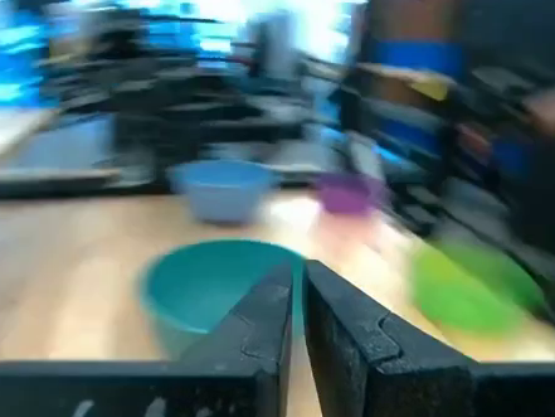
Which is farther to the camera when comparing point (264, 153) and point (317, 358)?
point (264, 153)

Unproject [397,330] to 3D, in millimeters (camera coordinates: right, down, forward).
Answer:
(20, 21, 69)

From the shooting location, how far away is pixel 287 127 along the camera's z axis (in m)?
1.10

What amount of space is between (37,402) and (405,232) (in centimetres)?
60.9

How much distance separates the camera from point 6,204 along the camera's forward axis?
1.970 ft

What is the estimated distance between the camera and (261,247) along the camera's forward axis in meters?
0.39

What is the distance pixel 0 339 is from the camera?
0.33m

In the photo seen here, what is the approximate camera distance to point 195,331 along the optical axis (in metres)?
0.26

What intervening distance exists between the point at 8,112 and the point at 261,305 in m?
0.62

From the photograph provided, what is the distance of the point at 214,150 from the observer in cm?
100.8

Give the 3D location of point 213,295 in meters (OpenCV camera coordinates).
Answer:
(-0.061, 0.082, 0.384)

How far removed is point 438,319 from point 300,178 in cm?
44.2

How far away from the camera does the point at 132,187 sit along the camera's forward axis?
68.9 centimetres

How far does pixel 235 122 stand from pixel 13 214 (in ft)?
2.02

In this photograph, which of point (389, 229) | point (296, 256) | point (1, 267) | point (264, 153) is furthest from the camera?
point (264, 153)

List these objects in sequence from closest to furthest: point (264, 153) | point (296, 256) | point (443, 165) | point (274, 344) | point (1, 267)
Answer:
point (274, 344)
point (296, 256)
point (1, 267)
point (443, 165)
point (264, 153)

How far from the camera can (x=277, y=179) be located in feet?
2.56

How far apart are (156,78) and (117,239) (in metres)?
0.24

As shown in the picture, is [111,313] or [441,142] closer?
[111,313]

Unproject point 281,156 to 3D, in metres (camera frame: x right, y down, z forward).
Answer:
(0.008, -0.118, 0.940)

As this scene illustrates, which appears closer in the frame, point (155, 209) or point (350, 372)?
point (350, 372)

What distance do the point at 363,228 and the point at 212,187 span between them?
0.760 ft

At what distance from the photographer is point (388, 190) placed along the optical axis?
0.84m
